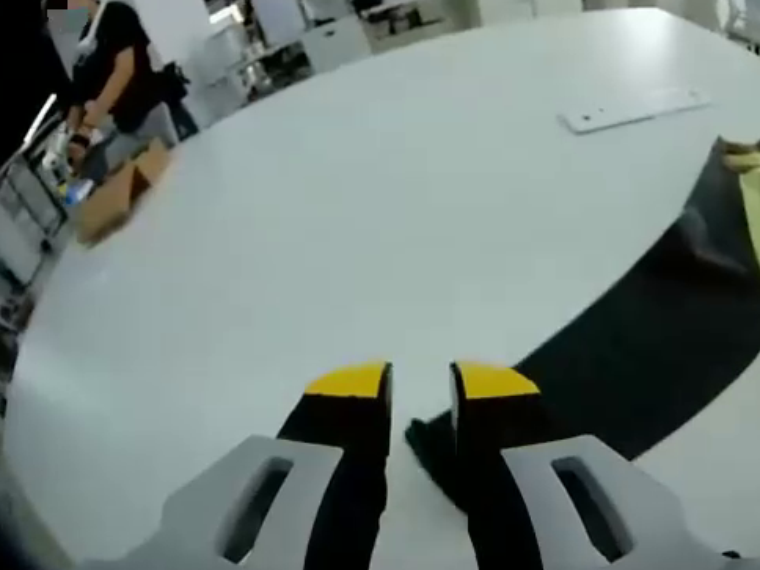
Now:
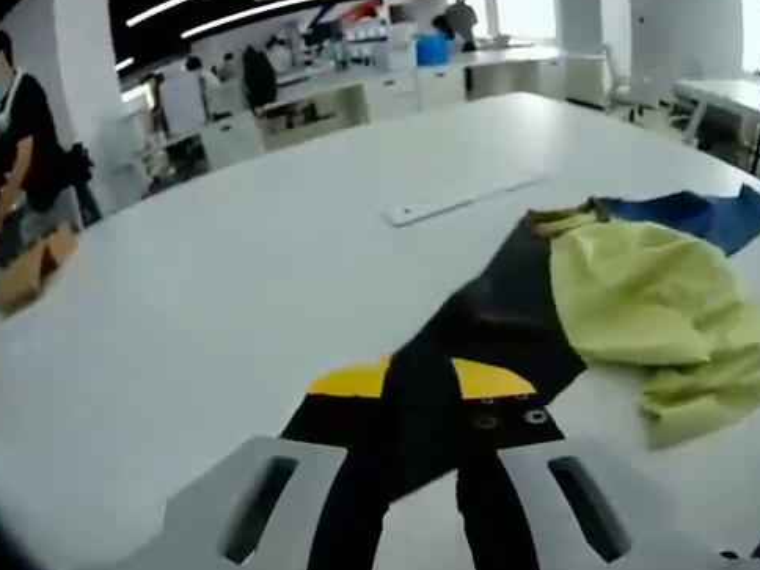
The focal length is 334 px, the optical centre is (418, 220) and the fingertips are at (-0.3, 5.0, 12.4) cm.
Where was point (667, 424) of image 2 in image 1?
out of view
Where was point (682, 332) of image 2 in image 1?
out of view
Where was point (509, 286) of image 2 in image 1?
[717, 223]
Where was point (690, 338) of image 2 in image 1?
out of view
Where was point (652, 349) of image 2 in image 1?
out of view
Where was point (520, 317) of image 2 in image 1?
[731, 261]
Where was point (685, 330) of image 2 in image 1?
out of view
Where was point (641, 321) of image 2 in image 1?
out of view
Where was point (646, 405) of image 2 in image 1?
out of view
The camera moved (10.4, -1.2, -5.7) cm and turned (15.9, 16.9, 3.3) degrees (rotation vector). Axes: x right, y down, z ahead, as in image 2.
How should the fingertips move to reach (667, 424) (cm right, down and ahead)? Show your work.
In image 1: out of view, so can't triangulate
Depth ≈ 16.5 cm
Right of the camera ≈ 19.1 cm
Down from the camera ≈ 15.6 cm
Offset = (right, down, depth) - fingertips = (19.1, 15.6, 16.5) - (-0.3, 5.0, 12.4) = (19.4, 10.6, 4.1) cm
Between the fingers? no
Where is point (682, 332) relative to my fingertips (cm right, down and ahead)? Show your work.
In image 1: out of view, so can't triangulate
Depth ≈ 20.7 cm
Right of the camera ≈ 22.5 cm
Down from the camera ≈ 9.6 cm
Offset = (right, down, depth) - fingertips = (22.5, 9.6, 20.7) - (-0.3, 5.0, 12.4) = (22.8, 4.6, 8.3) cm
Between the fingers? no
